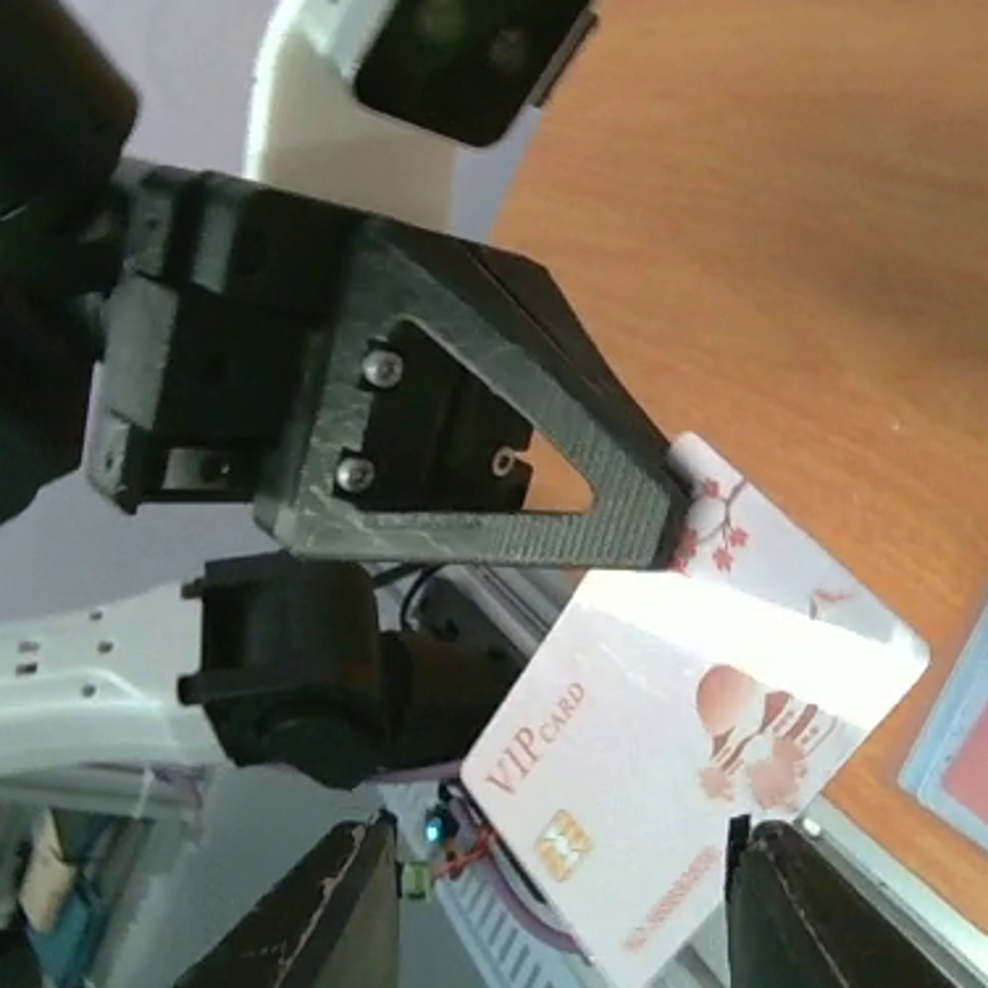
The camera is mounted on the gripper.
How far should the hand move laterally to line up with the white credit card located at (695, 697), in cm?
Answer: right by 2.1
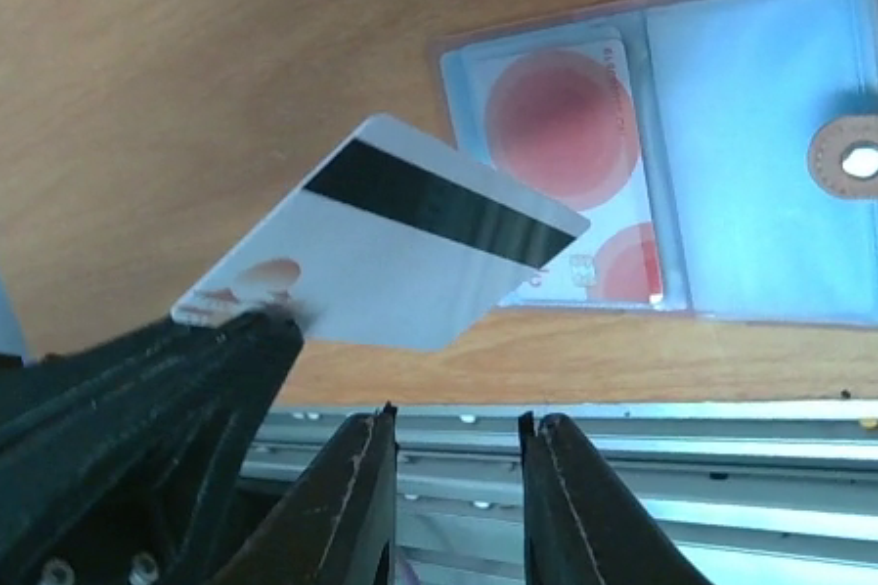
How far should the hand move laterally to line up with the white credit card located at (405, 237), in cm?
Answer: left by 1.0
